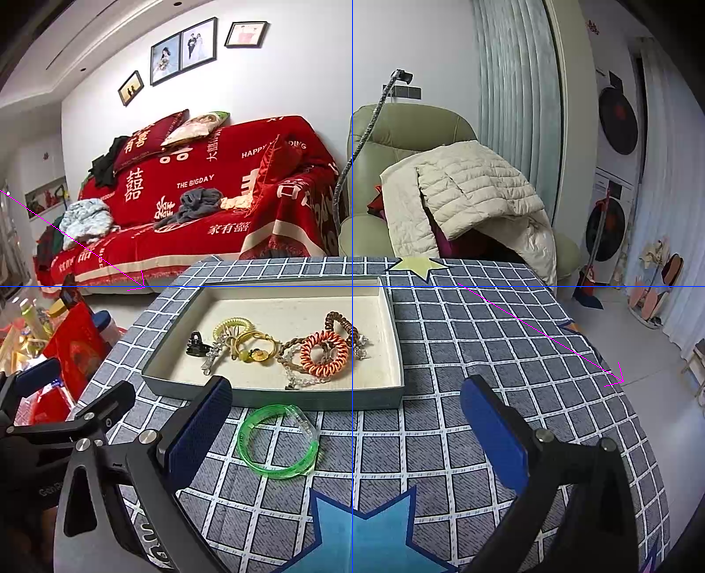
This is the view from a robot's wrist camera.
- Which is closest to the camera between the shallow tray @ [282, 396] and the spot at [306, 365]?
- the shallow tray @ [282, 396]
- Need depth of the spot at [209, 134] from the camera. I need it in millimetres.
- 1368 millimetres
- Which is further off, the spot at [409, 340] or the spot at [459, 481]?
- the spot at [409, 340]
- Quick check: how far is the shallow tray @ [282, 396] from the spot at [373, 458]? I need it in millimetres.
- 101 millimetres
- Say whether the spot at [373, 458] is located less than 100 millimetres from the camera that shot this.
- nope
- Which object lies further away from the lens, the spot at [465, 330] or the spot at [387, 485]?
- the spot at [465, 330]
